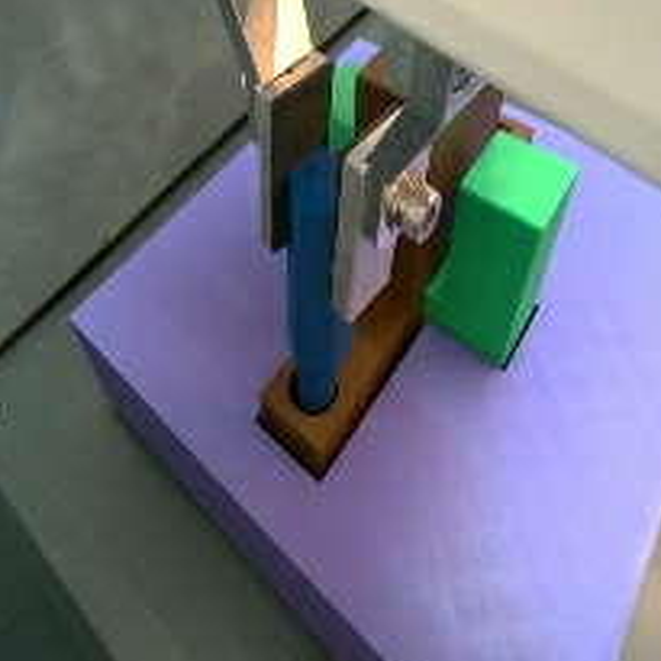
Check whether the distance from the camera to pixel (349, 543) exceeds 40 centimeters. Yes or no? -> no
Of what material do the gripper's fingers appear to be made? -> The gripper's fingers appear to be made of metal.
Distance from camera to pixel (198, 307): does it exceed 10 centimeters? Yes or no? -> yes
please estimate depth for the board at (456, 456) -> That's 19.0 centimeters.
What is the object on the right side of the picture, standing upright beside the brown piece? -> A green rectangular block
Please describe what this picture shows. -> A metal robotic gripper holds a blue peg at a hole in a brown piece set into a purple base, with a green block standing nearby.
